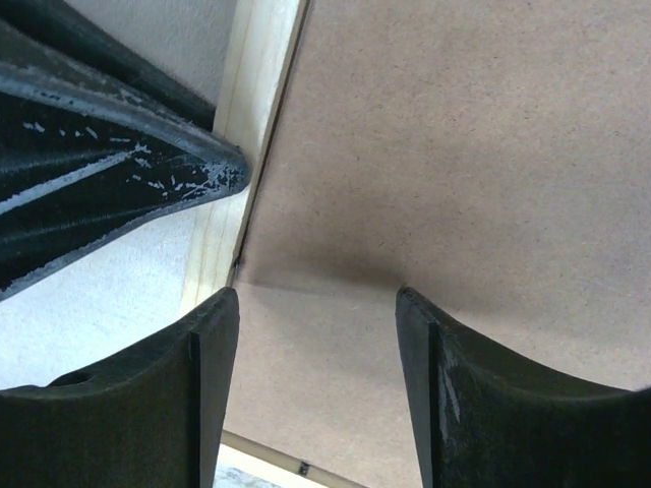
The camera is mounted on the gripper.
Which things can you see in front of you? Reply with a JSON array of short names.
["brown panel", "light wooden strips", "black gripper fingers", "scuffed black tapered object", "pale grey surface"]
What distance separates the point at column 467, row 56 from the camera? Round it.
11 centimetres
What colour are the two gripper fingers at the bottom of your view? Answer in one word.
Black
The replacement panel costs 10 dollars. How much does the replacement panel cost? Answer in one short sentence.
The replacement panel costs 10 dollars.
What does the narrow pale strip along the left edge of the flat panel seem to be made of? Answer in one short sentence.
It seems to be made of wood.
Where along the depth axis is the point at column 134, row 35, counting from the camera? Round it.
13 centimetres
How far into the scene is the point at column 450, row 271, counting from the camera? Round it.
14 centimetres
